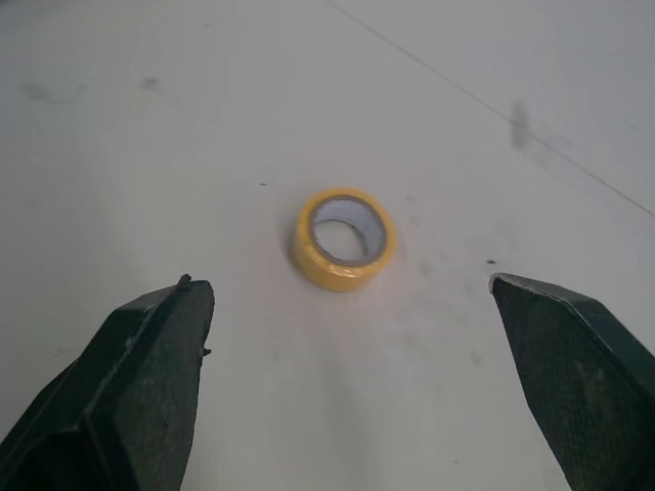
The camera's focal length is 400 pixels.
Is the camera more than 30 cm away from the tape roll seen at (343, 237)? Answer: no
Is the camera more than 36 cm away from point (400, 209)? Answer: no
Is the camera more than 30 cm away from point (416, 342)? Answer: no
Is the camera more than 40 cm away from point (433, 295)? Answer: no
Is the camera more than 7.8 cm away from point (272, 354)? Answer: yes
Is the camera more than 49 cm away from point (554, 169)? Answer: no
